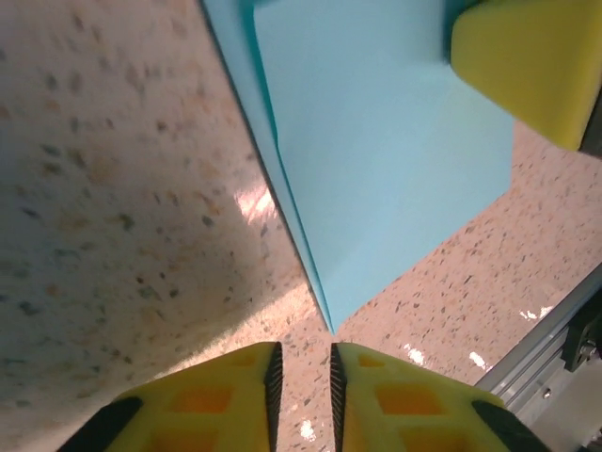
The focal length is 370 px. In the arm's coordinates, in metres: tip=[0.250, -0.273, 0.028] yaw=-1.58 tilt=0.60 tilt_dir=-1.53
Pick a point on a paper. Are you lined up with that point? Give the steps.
Paper: at (376, 141)
Spot straight below the gripper: (270, 320)
Offset right in the picture ≈ 0.036 m
Offset up in the picture ≈ 0.047 m
Picture right, in the arm's axes = (cos(yaw), sin(yaw)) = (cos(-1.58), sin(-1.58)) = (-0.009, -1.000)
Picture up, in the arm's axes = (-sin(yaw), cos(yaw)) = (1.000, -0.009)
Move = offset right * picture right + offset up * picture up = 0.036 * (-0.009, -1.000) + 0.047 * (1.000, -0.009) = (0.047, -0.036) m
Target = tip + move = (0.250, -0.273) + (0.047, -0.036) = (0.297, -0.309) m
Distance to move = sqrt(0.047^2 + (-0.036)^2) = 0.059 m
Lined up (within 0.02 m)? 0.059 >= 0.02, so no
